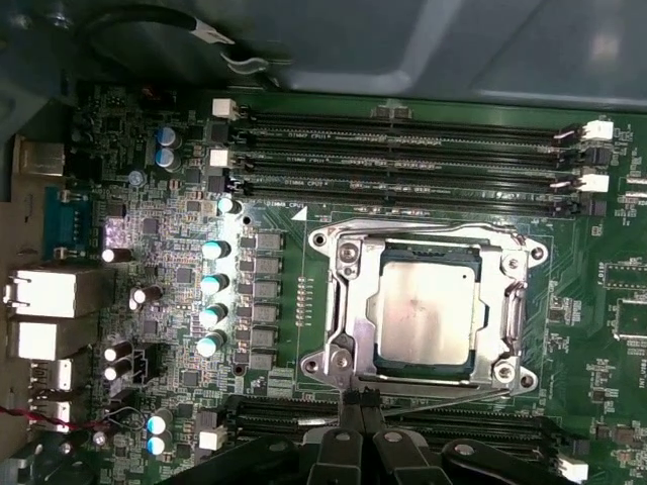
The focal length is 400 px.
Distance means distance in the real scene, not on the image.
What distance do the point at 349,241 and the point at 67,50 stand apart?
12.2cm

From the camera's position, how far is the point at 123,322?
0.585 ft

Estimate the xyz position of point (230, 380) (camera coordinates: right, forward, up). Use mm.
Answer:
(-40, 178, -58)

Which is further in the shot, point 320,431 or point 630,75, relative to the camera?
point 630,75

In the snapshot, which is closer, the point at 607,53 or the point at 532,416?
the point at 607,53

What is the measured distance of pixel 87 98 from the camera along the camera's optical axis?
0.176 meters

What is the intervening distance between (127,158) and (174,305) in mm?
69

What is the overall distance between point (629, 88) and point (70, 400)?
255 millimetres

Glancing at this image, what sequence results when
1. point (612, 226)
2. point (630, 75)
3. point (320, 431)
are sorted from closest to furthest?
point (320, 431), point (630, 75), point (612, 226)

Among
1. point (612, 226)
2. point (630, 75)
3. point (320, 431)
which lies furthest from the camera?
point (612, 226)

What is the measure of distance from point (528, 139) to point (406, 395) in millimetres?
121

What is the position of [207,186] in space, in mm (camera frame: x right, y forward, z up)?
(-45, 158, 25)

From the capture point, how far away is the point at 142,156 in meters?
0.176

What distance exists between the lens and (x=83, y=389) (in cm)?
17.5

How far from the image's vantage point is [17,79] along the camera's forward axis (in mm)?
116

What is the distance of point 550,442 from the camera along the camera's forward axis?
0.541 feet

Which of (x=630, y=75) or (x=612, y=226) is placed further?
(x=612, y=226)

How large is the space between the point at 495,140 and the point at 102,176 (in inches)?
6.77

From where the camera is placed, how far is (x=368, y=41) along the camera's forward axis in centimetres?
13.6

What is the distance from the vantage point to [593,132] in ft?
0.502

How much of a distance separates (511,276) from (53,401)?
0.198m

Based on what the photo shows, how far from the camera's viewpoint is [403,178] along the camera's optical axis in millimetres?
169

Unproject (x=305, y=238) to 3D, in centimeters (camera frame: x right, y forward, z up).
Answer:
(-0.7, 17.5, 0.5)
